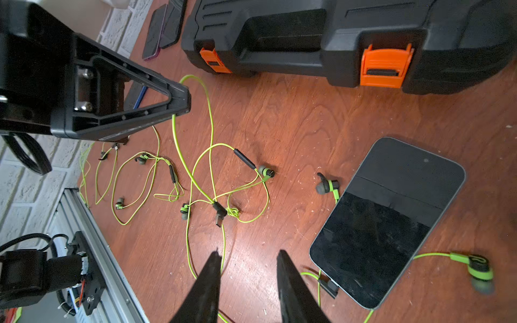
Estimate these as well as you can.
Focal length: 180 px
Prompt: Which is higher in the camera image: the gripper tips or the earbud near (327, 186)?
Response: the earbud near (327, 186)

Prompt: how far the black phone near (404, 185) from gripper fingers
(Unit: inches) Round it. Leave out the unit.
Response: 7

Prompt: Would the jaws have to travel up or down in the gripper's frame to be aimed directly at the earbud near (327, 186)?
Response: down

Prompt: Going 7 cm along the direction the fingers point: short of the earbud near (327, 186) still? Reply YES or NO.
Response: YES

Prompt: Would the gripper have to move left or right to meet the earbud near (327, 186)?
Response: right

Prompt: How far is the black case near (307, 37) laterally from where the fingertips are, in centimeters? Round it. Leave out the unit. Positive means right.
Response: 7

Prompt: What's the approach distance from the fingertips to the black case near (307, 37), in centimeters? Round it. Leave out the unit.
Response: 19

